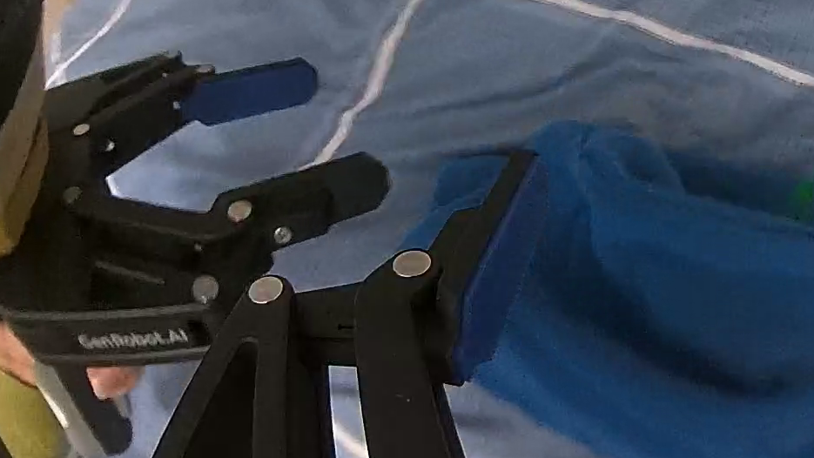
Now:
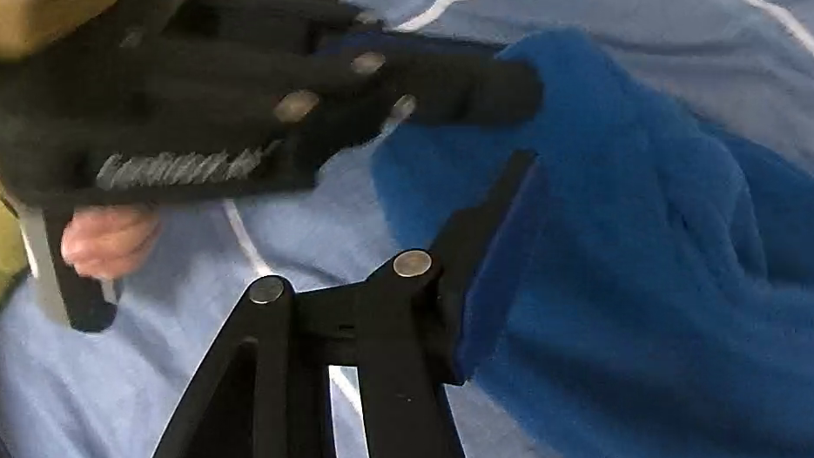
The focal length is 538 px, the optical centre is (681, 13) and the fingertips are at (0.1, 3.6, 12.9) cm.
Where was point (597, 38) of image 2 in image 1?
[484, 98]
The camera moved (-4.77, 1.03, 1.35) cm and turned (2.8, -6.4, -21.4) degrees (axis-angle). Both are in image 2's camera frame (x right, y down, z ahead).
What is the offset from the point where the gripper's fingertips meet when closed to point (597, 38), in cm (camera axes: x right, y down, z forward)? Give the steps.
Match in image 1: (484, 98)
Lens distortion: too large to triangulate
Estimated depth ≈ 27.7 cm
Right of the camera = (x - centre x) * depth / focal length = (597 - 681) * 27.7 / 538 = -4.3 cm
Down from the camera = (y - centre y) * depth / focal length = (38 - 13) * 27.7 / 538 = 1.3 cm
From the fingertips = (right, down, depth) - fingertips = (-4.3, 1.3, 27.7) - (0.1, 3.6, 12.9) = (-4.4, -2.3, 14.8) cm
Between the fingers? no
